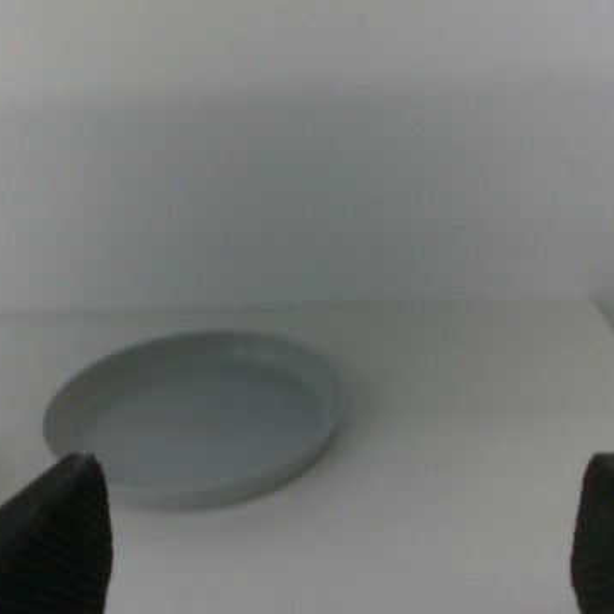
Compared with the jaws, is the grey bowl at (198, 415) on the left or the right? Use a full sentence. To line up with the grey bowl at (198, 415), the gripper must shift left.
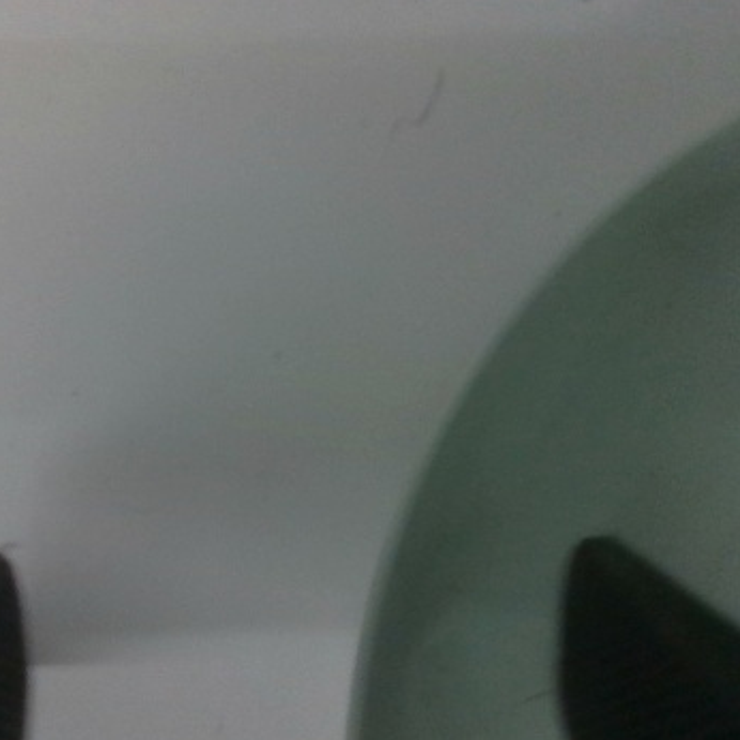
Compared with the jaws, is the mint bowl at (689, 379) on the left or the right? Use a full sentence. To line up with the mint bowl at (689, 379), the gripper must shift right.
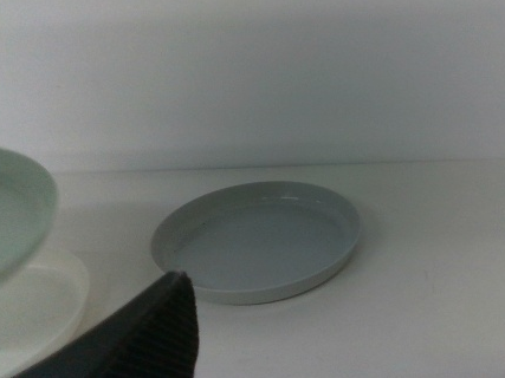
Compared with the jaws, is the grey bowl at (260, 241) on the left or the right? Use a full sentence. To line up with the grey bowl at (260, 241), the gripper must shift left.
